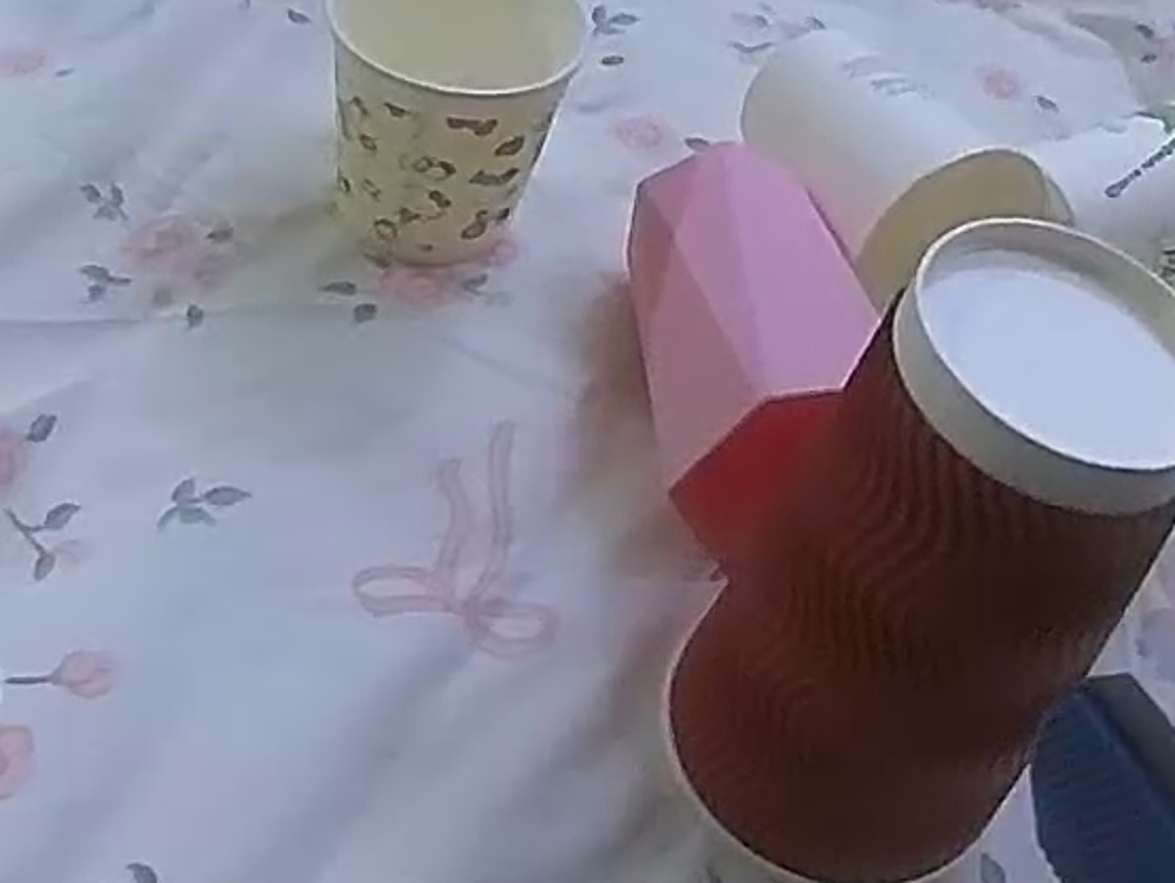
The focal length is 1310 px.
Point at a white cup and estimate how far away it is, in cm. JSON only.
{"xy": [465, 39], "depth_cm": 33.9}
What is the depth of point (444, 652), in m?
0.286
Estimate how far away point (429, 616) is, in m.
0.291
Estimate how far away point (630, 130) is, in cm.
42.5
